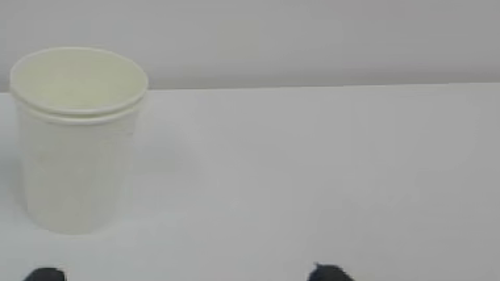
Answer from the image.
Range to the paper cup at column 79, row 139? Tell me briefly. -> Measured from the camera, the paper cup at column 79, row 139 is 0.316 meters away.
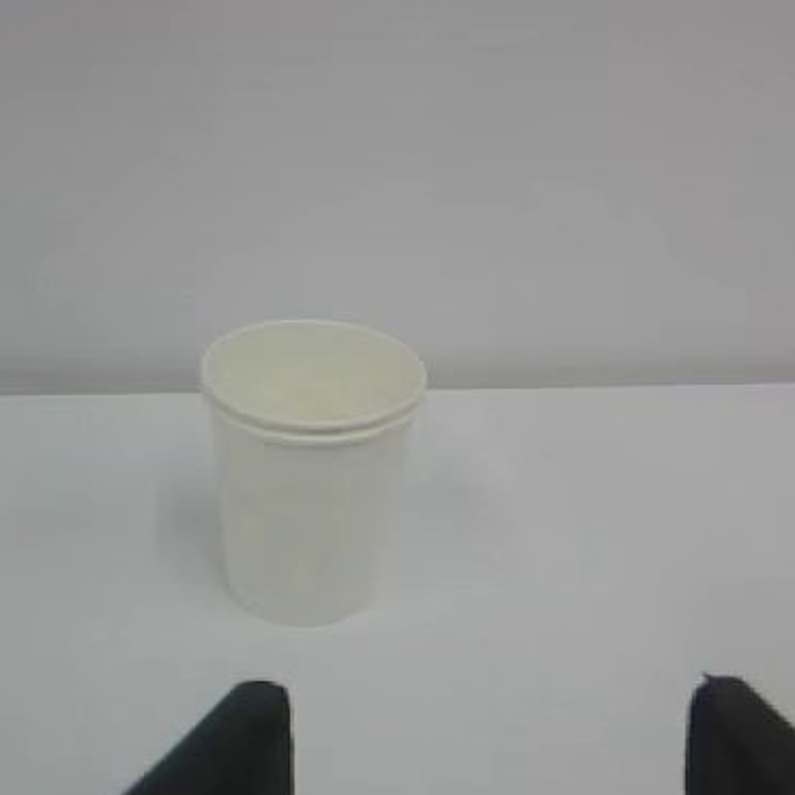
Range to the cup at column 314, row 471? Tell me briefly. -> Measured from the camera, the cup at column 314, row 471 is 0.316 meters away.
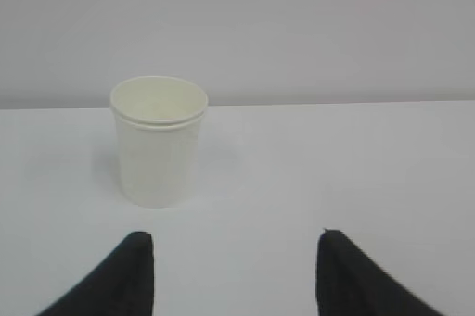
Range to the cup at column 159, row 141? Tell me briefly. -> Measured from the camera, the cup at column 159, row 141 is 0.316 meters away.
